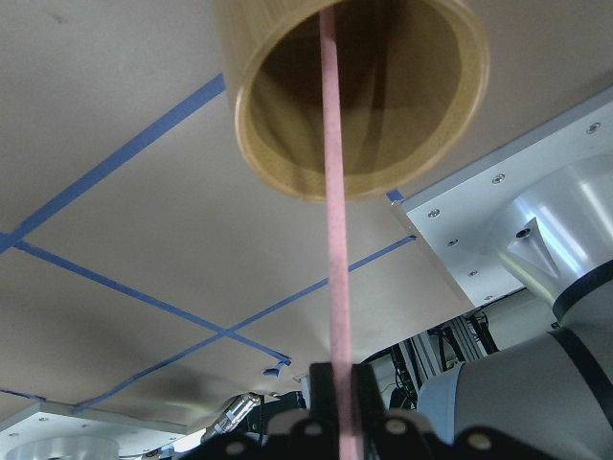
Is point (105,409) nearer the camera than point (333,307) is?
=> Nope
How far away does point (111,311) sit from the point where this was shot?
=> Close to 0.422 meters.
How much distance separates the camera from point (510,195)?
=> Depth: 0.401 meters.
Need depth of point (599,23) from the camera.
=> 0.289 meters, roughly.
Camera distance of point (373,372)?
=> Roughly 0.149 meters from the viewpoint.
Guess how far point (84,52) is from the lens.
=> 0.232 meters or so.
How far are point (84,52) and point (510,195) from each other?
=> Estimated: 0.349 meters.
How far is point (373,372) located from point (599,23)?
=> 0.285 meters
